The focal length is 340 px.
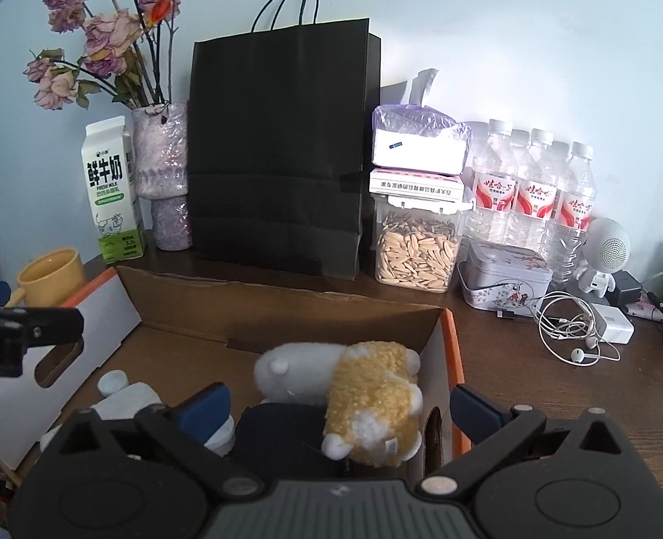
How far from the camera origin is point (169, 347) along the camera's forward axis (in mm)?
303

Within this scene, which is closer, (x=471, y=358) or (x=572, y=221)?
(x=471, y=358)

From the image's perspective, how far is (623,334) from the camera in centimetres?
30.7

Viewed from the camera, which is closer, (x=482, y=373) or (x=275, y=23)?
(x=482, y=373)

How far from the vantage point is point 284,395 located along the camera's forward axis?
219 mm

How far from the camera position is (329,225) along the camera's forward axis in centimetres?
42.1

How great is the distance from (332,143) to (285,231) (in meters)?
0.132

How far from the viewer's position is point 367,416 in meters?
0.164

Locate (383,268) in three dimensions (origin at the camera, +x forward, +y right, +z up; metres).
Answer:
(0.419, 0.064, 0.002)

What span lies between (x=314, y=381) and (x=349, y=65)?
32.5 centimetres

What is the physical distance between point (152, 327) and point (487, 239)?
43.6cm

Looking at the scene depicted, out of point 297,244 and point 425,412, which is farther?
point 297,244

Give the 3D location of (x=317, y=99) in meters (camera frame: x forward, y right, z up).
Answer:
(0.363, -0.017, 0.201)

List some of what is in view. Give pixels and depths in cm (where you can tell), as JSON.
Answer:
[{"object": "dark wooden tabletop", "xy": [546, 388], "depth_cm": 26.1}, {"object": "clear lidded jar", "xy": [415, 246]}, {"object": "closed tin", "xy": [505, 278], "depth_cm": 36.2}, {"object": "white-and-yellow plush toy", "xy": [363, 393], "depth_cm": 17.4}]

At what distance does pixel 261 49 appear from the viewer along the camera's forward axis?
0.361m

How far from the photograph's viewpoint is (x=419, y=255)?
39.9 cm

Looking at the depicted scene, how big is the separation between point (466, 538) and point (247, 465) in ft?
0.545

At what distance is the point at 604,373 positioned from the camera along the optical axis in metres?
0.273
